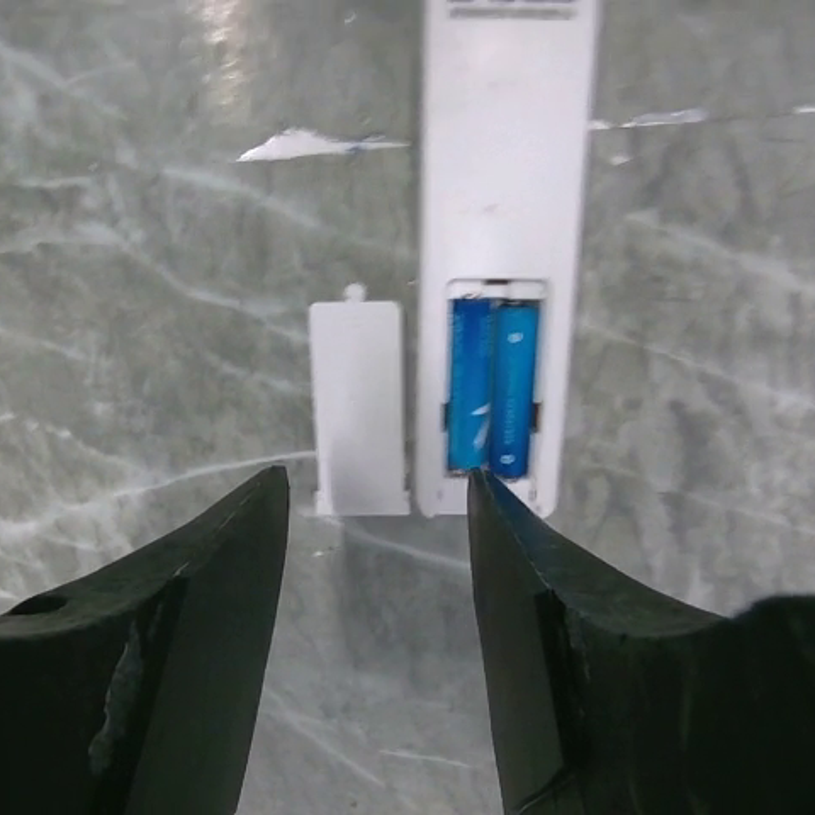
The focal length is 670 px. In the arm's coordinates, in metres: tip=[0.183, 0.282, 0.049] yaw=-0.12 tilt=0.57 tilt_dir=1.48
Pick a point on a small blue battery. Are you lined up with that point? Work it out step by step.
Small blue battery: at (471, 321)
Where the gripper would land: (382, 429)
Error right in the picture ≈ 0.022 m
Error up in the picture ≈ 0.034 m
Picture right, in the arm's axes = (cos(yaw), sin(yaw)) = (cos(-0.12), sin(-0.12)) = (0.993, -0.120)
Picture up, in the arm's axes = (-sin(yaw), cos(yaw)) = (0.120, 0.993)
Move = error right × picture right + error up × picture up = 0.022 × (0.993, -0.120) + 0.034 × (0.120, 0.993) = (0.026, 0.031) m
New position = tip + move = (0.183, 0.282) + (0.026, 0.031) = (0.209, 0.313) m
Length of the move = √(0.026² + 0.031²) = 0.040 m
Lined up (within 0.02 m)? 0.040 ≥ 0.02, so no
